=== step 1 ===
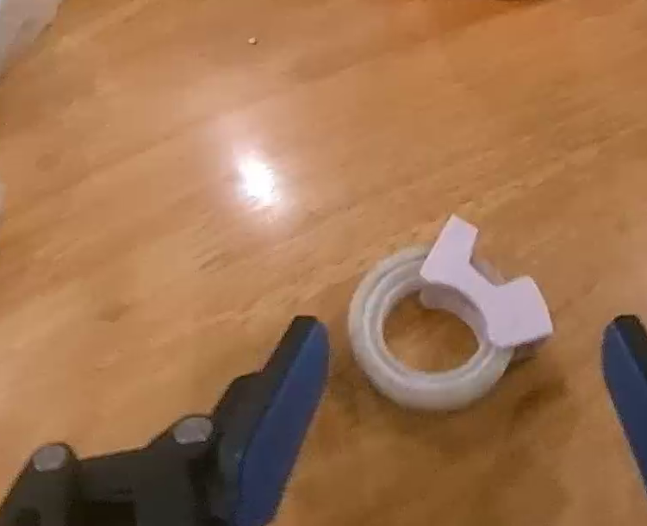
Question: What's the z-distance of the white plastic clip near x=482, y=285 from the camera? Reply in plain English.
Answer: Estimated at 125 mm.

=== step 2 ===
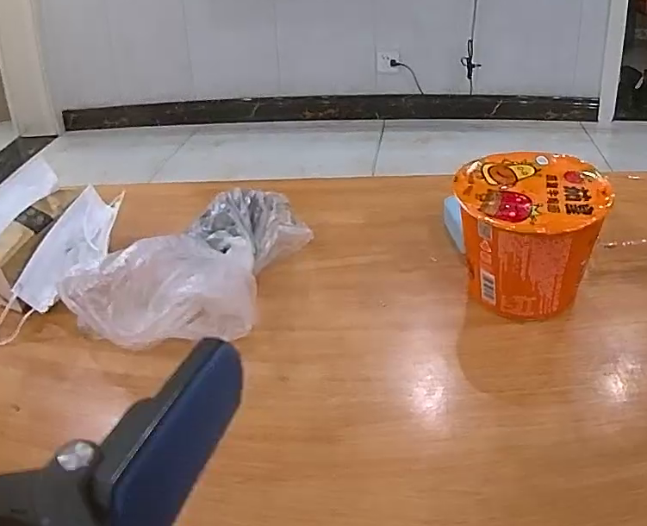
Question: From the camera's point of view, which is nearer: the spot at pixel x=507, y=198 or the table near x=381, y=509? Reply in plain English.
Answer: It's the table near x=381, y=509.

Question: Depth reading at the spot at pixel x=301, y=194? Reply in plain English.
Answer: It's about 667 mm away.

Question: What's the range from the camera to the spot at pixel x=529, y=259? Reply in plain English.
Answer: Somewhere near 400 mm.

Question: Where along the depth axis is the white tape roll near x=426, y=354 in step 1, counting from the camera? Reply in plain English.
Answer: Estimated at 135 mm.

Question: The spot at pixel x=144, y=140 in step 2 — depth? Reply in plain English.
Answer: The depth is 2138 mm.

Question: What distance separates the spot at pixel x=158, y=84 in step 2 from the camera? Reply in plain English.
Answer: The depth is 2145 mm.

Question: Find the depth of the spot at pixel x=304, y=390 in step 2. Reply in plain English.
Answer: Roughly 417 mm from the viewpoint.

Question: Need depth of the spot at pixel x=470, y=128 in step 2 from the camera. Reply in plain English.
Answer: I'd estimate 1934 mm.

